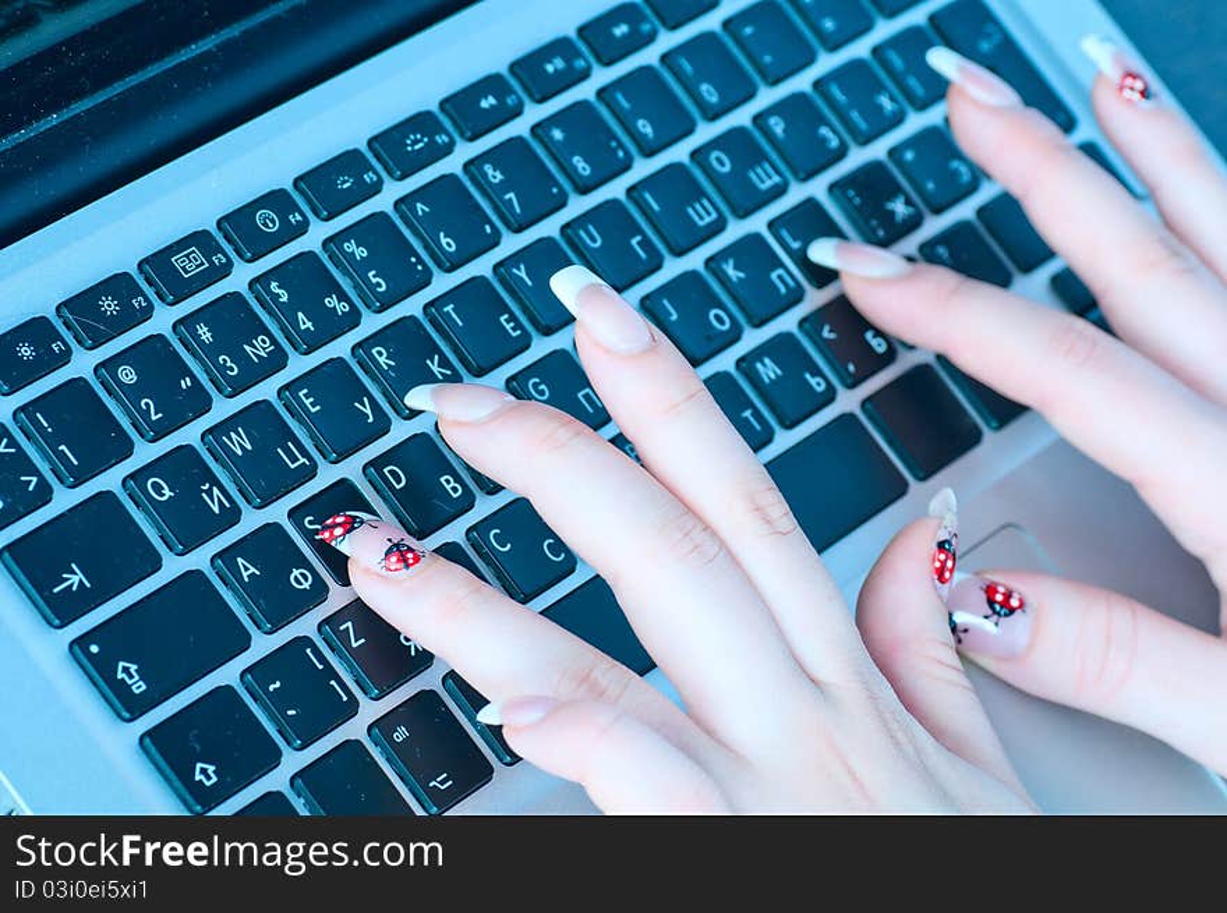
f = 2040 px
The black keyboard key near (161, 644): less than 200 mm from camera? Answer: No.
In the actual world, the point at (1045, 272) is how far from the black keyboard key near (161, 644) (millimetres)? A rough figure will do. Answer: Approximately 221 mm.
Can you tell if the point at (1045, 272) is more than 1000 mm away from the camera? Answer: No.
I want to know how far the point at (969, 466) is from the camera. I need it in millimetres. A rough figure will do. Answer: Approximately 452 mm.
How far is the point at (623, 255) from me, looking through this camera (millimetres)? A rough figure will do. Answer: Approximately 441 mm.
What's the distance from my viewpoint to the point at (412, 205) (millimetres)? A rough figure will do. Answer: Approximately 430 mm.
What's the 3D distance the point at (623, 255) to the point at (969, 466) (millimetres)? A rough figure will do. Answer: Approximately 90 mm.
